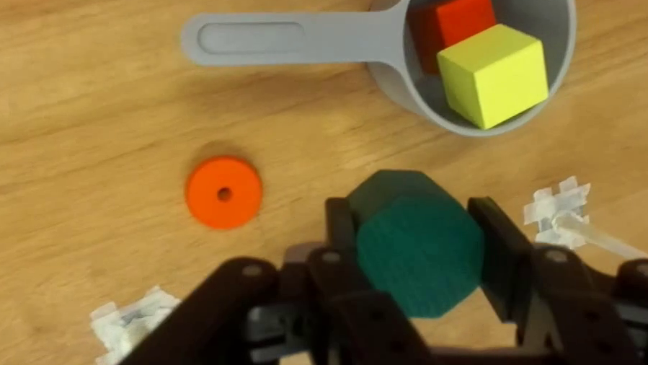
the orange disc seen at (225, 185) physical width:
3.7 centimeters.
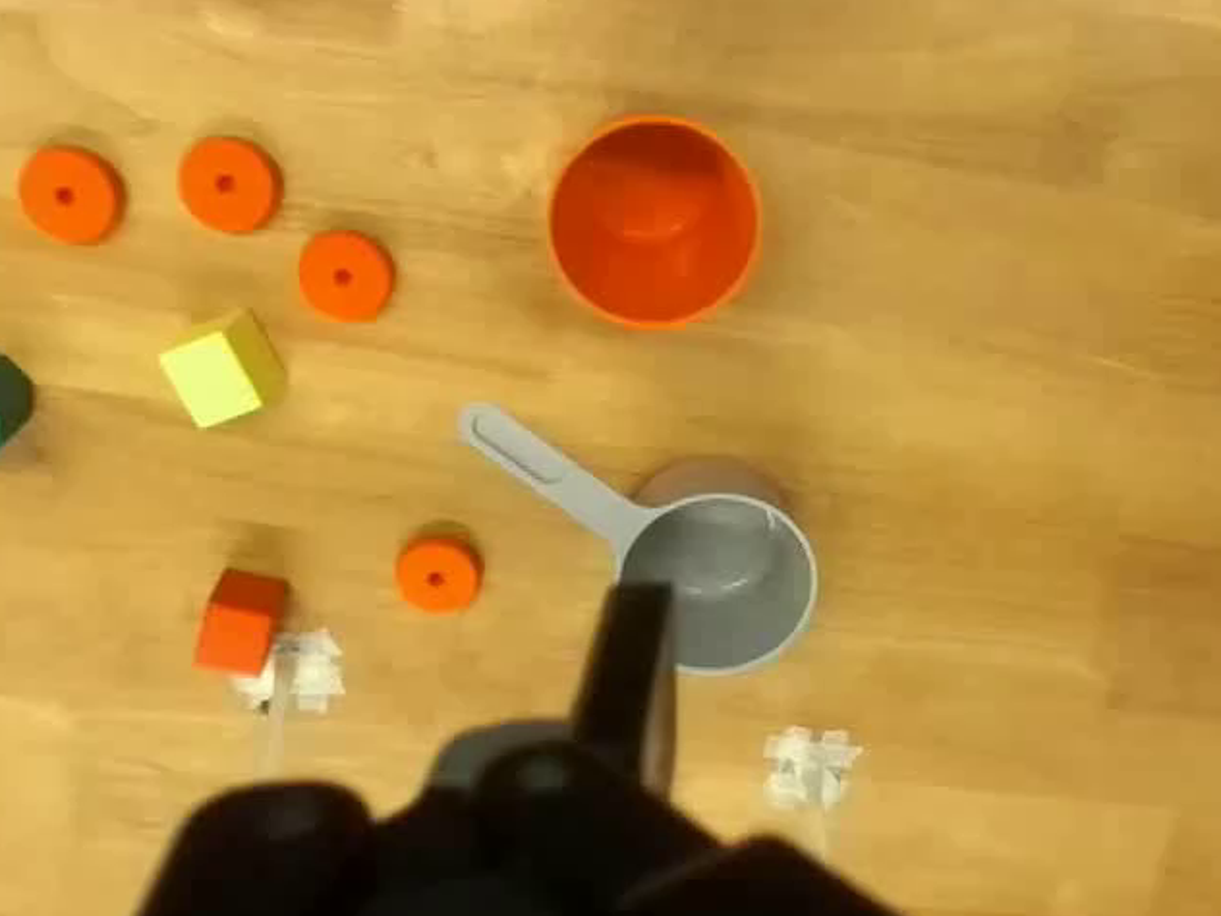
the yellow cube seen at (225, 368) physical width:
4.0 centimeters.
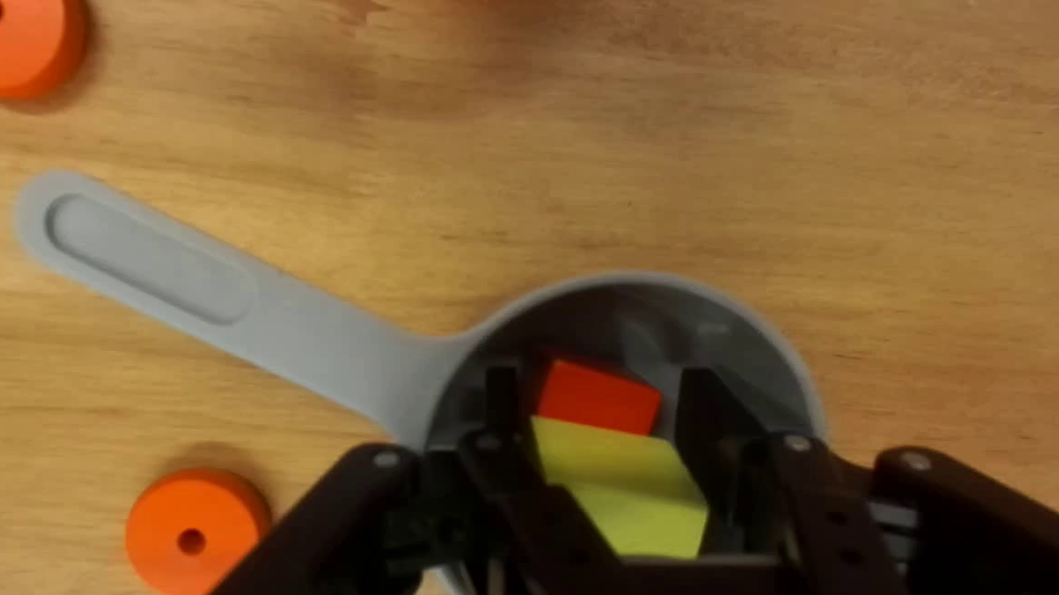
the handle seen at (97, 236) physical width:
2.6 centimeters.
